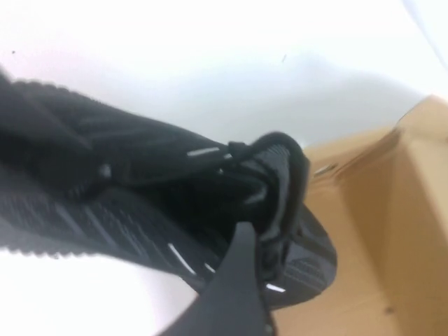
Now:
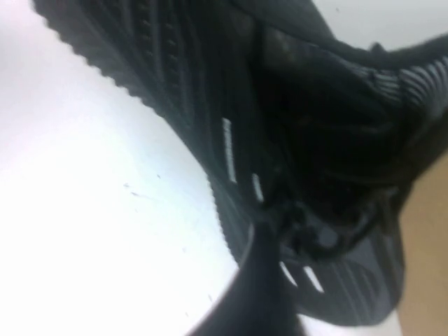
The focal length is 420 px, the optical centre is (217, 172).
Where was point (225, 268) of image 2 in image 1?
out of view
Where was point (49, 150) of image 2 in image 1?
out of view
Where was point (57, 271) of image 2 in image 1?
out of view
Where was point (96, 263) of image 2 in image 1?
out of view
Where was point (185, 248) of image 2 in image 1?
out of view
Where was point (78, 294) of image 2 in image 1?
out of view
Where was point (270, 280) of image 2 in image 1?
on the gripper
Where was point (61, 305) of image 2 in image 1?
out of view
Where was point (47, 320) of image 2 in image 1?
out of view
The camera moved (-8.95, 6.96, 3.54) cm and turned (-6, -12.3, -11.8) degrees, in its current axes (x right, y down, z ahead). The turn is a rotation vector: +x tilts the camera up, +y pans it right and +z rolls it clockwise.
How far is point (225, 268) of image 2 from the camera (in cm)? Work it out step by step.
Same point in image 1: out of view, so can't triangulate
Depth ≈ 37.3 cm
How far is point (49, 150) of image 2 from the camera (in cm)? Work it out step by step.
Same point in image 1: out of view, so can't triangulate
Depth ≈ 39.7 cm
